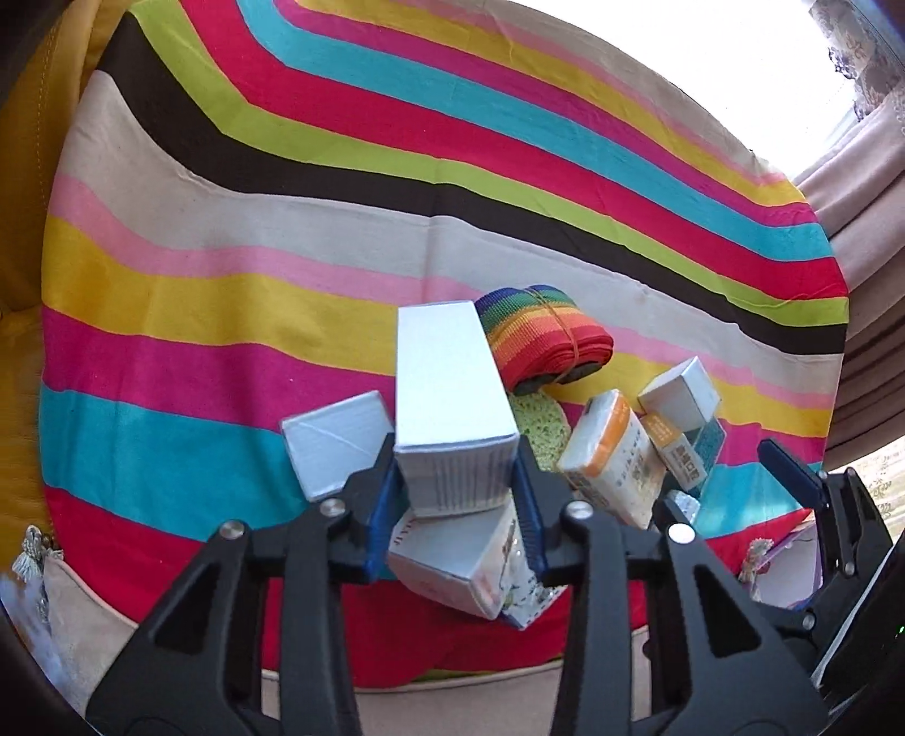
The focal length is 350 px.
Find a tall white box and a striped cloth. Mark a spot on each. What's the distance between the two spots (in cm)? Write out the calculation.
Tall white box: at (457, 433), depth ≈ 9.7 cm
Striped cloth: at (271, 175), depth ≈ 21.4 cm
Gap across the image ≈ 21.5 cm
Depth gap = 21.4 − 9.7 = 11.7 cm
Total distance = √(gap across the image² + depth gap²) = √(21.5² + 11.7²) = 24.5 cm
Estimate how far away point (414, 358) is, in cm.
12.4
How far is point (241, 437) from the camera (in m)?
0.144
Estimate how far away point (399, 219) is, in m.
0.232
